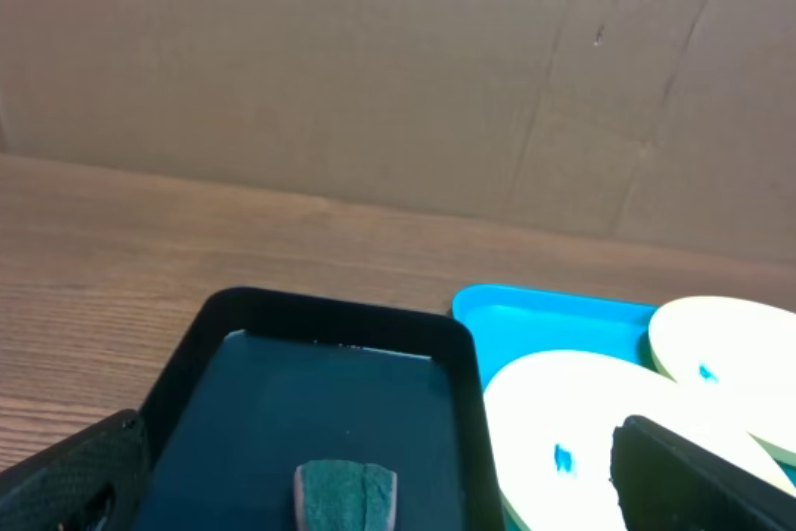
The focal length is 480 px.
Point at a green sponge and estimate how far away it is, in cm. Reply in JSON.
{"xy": [344, 494], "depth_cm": 23.1}
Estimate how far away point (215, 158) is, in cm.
60.4
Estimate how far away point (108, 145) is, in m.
0.602
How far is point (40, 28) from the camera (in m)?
0.540
